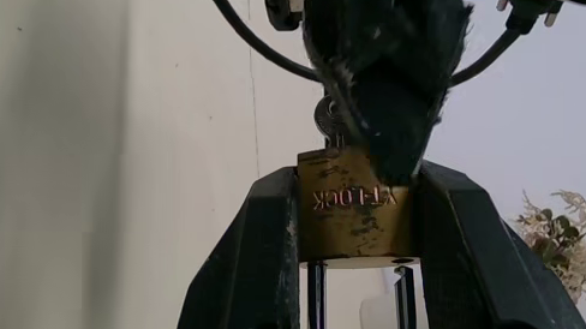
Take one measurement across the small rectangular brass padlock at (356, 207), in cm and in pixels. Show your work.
Physical span ≈ 2.1 cm
Edges: (355, 148), (358, 257)
Span in pixels = √((358 − 355)² + (257 − 148)²) = 109 px
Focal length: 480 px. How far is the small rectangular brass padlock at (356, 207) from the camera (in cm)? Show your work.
Distance = focal length × physical span ÷ span in pixels = 480 × 2.1 ÷ 109 = 9.2 cm
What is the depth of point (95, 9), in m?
0.249
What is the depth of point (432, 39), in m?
0.071
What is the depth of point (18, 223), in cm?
16.8
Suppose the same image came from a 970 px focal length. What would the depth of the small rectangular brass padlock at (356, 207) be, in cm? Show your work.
Distance = focal length × physical span ÷ span in pixels = 970 × 2.1 ÷ 109 = 18.7 cm
